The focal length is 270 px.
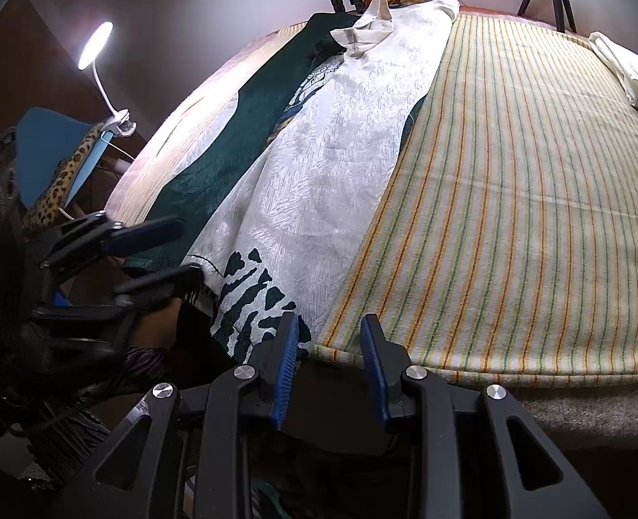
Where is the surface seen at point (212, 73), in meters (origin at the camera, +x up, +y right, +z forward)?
(0.690, -0.405, 0.779)

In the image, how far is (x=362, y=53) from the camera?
0.236 m

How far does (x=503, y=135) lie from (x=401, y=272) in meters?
0.118

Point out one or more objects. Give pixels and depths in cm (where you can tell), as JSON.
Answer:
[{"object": "white garment", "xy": [324, 172], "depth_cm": 15.3}, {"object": "black-and-white patterned cloth", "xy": [254, 300], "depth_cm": 12.7}, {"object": "dark green garment", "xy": [219, 160], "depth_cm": 22.7}, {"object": "striped bed sheet", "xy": [521, 194], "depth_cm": 12.0}, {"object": "clip lamp", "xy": [96, 49]}]

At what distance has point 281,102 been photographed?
23.9 cm

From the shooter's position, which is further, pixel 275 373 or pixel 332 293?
pixel 332 293

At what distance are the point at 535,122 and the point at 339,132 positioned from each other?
14.6 centimetres

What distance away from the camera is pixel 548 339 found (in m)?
0.091

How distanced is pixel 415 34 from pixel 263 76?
206 mm

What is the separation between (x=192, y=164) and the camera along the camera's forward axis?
0.239m

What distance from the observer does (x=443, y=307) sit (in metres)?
0.122

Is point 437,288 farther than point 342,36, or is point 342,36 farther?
point 342,36

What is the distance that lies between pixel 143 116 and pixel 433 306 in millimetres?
1842

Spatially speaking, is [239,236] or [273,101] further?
[273,101]

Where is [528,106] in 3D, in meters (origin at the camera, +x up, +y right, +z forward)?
(0.115, 0.158, 0.133)

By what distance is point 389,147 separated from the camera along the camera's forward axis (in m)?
0.156

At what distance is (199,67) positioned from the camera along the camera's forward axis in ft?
2.503

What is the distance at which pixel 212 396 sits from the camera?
0.066m
